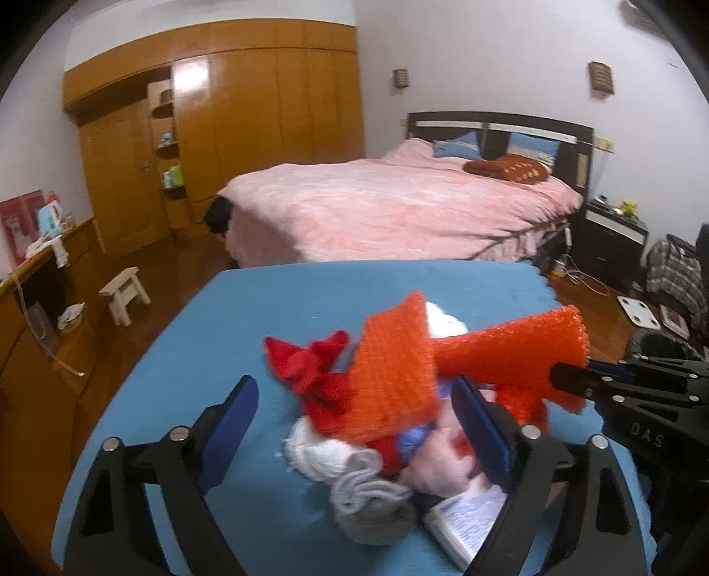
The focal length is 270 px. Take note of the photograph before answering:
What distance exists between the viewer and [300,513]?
5.77 inches

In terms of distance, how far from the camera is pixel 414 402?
0.453 feet

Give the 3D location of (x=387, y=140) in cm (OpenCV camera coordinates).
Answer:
(40.0, -194.4, 284.1)

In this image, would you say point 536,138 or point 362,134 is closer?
point 536,138

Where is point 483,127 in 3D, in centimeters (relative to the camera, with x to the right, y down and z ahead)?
(110.8, -149.9, 178.6)

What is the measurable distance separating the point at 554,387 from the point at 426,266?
32.5 cm

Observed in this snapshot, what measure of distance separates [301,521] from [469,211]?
0.828 metres

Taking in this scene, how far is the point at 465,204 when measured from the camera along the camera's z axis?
755mm

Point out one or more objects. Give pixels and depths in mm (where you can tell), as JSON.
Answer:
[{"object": "pink bed", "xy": [399, 208], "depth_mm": 663}, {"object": "wooden wardrobe", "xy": [266, 111], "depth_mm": 2306}, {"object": "orange foam net", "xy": [395, 368]}, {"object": "small stool", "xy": [126, 293], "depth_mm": 1252}, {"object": "white wad", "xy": [310, 452], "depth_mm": 151}, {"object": "blue table", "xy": [177, 399], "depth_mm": 233}]

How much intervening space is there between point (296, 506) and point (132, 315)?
1.836 m

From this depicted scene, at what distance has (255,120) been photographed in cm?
229.7

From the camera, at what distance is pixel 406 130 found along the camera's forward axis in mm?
2552

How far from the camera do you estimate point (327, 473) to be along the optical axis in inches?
5.87

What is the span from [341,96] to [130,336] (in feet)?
10.932

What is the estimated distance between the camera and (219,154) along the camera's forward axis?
227.2cm

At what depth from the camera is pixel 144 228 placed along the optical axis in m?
2.461

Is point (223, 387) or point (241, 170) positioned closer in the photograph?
point (223, 387)

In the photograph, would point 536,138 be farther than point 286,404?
Yes
